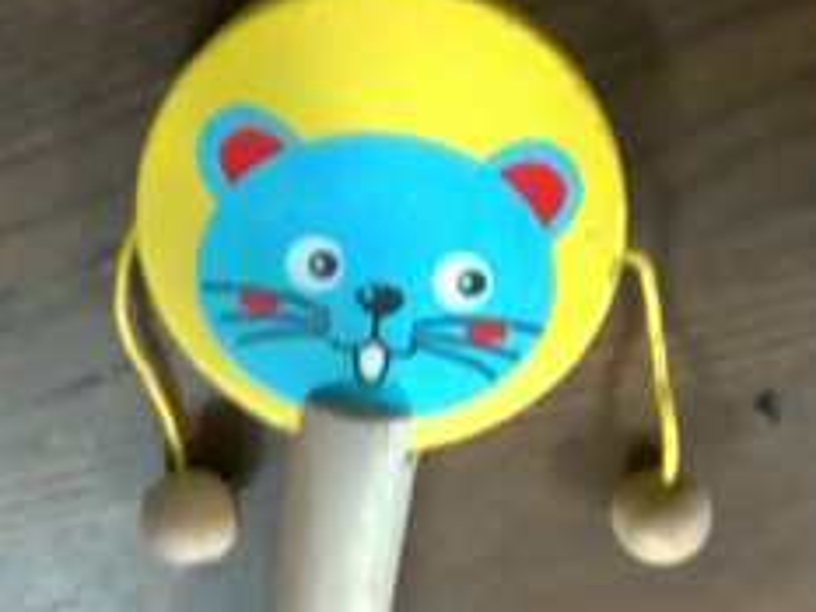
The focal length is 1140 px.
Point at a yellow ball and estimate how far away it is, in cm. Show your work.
Pixel: (660, 515)
Edge pixels: (614, 510), (707, 527)
Size in the image = √((707 - 614)² + (527 - 510)²) = 95 px
Real size ≈ 1.1 cm
Depth = focal length × real size / size in the image = 1140 × 1.1 / 95 = 13.2 cm
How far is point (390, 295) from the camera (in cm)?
11.9
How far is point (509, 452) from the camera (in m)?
0.14
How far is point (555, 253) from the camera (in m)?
0.12
